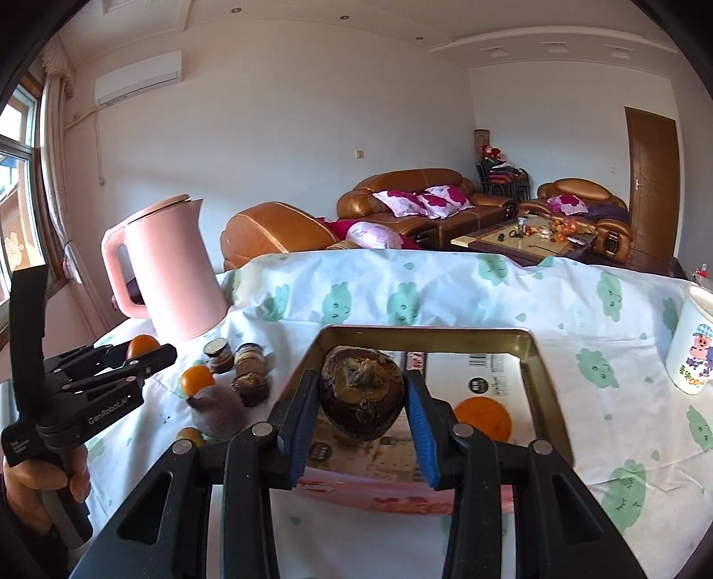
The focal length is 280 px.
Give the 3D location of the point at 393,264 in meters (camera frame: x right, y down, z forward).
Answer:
(0.046, -0.056, 0.361)

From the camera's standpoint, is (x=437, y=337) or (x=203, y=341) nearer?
(x=437, y=337)

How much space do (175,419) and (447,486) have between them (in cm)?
28.2

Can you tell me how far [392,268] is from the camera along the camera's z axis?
1.178ft

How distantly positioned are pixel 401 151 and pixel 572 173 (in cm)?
260.3

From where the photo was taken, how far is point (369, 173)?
280.1cm

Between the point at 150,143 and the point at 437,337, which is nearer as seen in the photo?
the point at 437,337

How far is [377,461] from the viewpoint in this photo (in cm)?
17.8

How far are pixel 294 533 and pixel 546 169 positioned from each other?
15.226 ft

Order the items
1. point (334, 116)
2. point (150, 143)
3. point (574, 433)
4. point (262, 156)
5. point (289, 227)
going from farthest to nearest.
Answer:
point (334, 116) > point (262, 156) > point (150, 143) > point (289, 227) > point (574, 433)

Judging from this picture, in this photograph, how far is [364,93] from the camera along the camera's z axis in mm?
2404

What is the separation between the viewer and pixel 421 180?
2897 millimetres

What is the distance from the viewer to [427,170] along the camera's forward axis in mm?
3003

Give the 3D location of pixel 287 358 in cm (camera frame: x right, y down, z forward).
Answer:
(-8.3, 5.9, 30.2)

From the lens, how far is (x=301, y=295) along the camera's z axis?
0.391 metres

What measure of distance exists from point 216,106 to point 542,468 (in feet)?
8.924

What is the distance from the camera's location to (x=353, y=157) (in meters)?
2.630

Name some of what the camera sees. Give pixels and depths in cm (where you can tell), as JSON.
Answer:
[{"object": "brown mangosteen", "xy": [362, 397], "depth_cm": 10.5}, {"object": "white printed cup", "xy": [693, 343]}]
